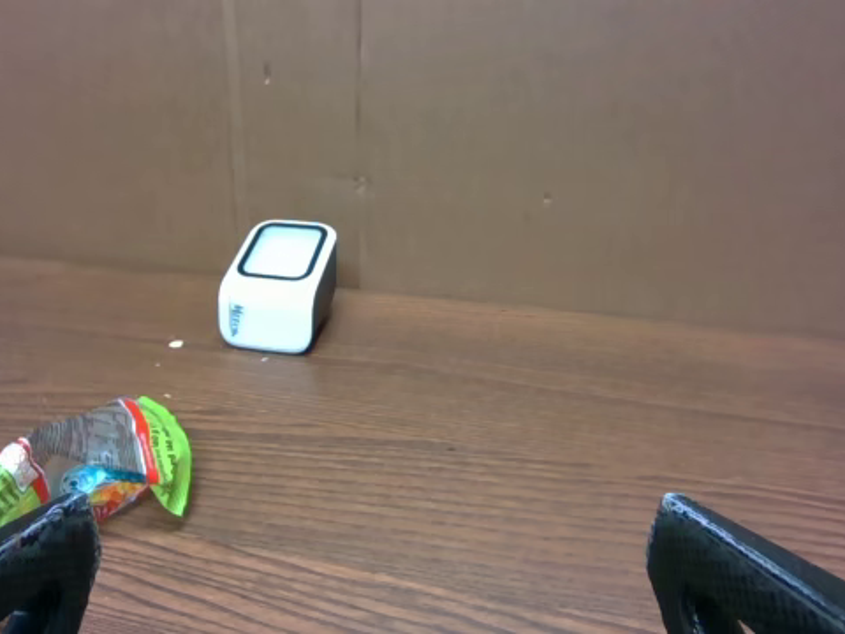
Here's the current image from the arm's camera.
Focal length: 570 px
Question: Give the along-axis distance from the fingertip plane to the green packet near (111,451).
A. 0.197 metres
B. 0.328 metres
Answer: A.

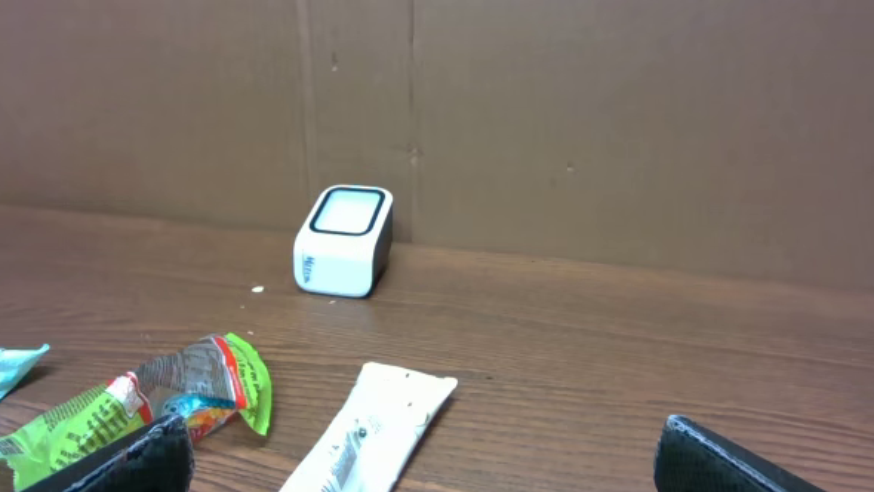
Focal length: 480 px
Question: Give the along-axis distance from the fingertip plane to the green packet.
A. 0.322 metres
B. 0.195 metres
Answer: B.

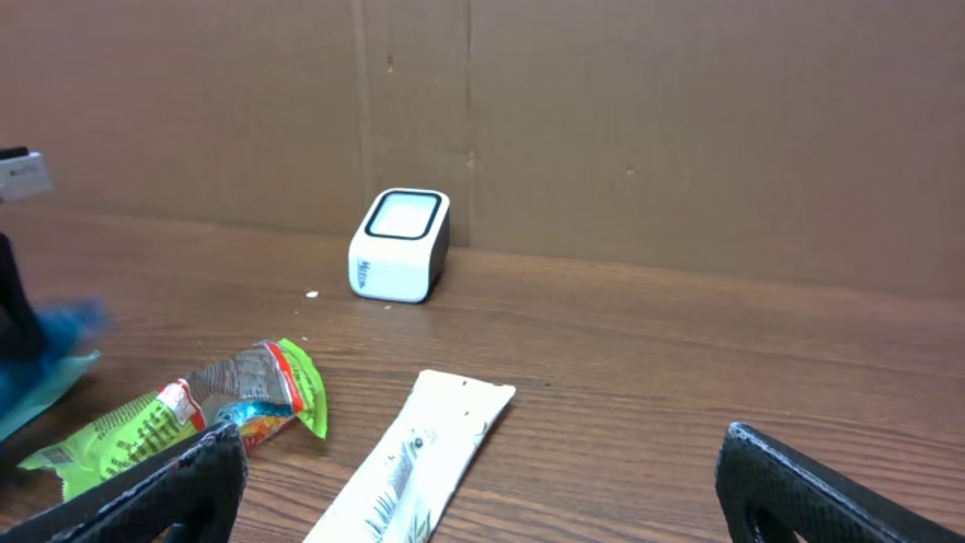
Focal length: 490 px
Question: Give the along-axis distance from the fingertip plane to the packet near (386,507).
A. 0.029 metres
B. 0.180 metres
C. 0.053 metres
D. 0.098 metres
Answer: D.

